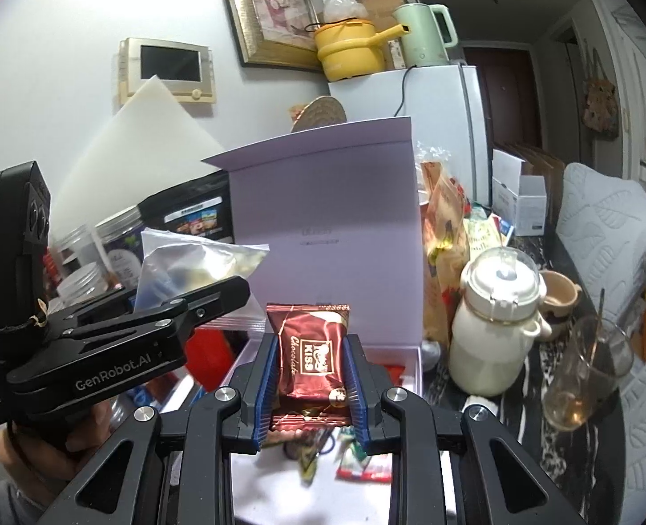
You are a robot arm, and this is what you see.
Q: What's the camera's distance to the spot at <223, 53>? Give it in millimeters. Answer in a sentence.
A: The camera is separated from the spot at <223, 53> by 516 mm.
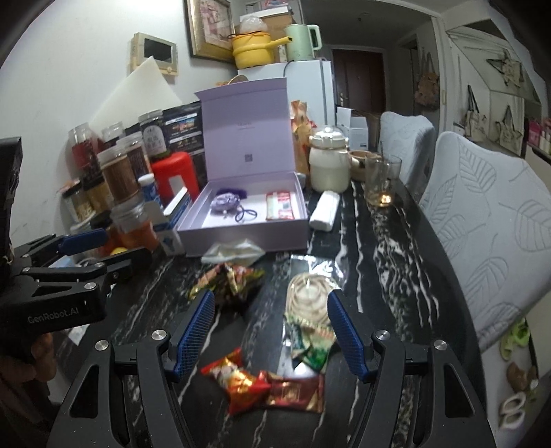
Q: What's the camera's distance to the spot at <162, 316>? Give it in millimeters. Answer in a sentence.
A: The camera is separated from the spot at <162, 316> by 265 mm.
